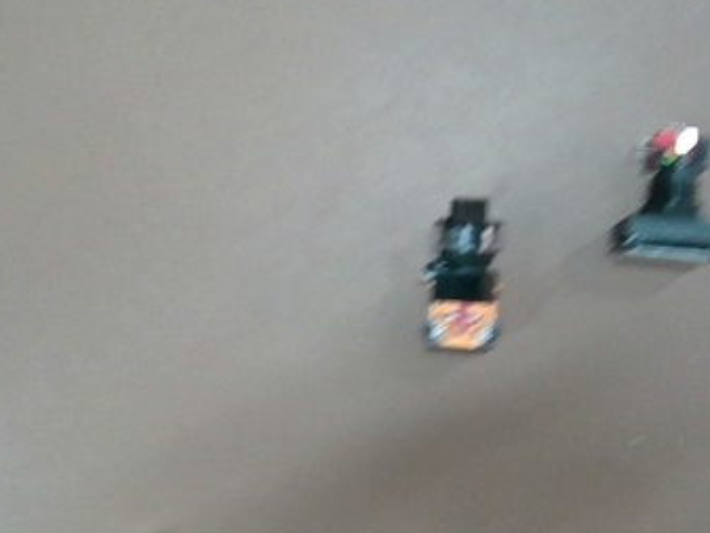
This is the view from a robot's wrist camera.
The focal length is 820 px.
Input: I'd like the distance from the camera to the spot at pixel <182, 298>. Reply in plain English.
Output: The spot at pixel <182, 298> has a depth from the camera of 45.9 cm.
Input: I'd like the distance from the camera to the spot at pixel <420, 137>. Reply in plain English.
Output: The spot at pixel <420, 137> has a depth from the camera of 44.4 cm.
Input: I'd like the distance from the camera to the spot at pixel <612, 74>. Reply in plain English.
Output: The spot at pixel <612, 74> has a depth from the camera of 43.4 cm.
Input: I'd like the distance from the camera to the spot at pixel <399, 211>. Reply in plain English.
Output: The spot at pixel <399, 211> has a depth from the camera of 44.6 cm.
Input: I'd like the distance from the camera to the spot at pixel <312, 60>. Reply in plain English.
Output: The spot at pixel <312, 60> has a depth from the camera of 44.8 cm.
